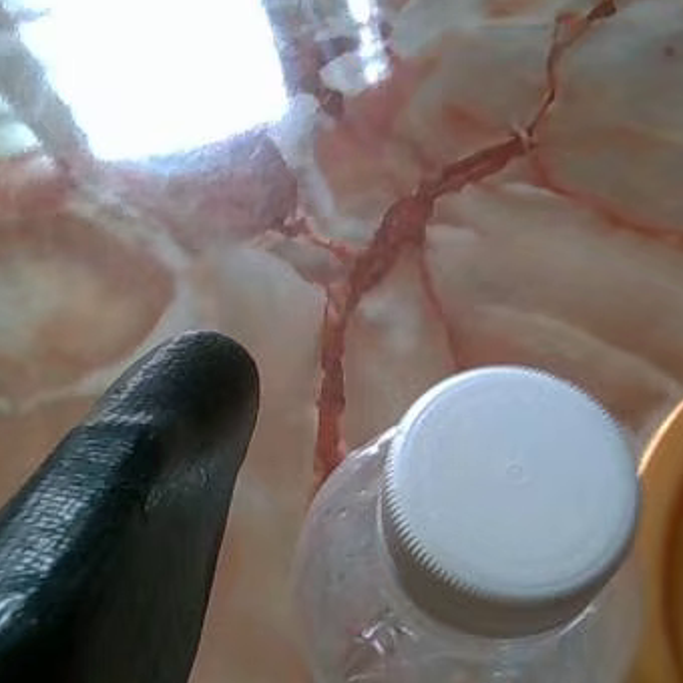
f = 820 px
estimated width of the white cap ... 1.0 inches.
measured depth of the white cap ... 3.3 inches.
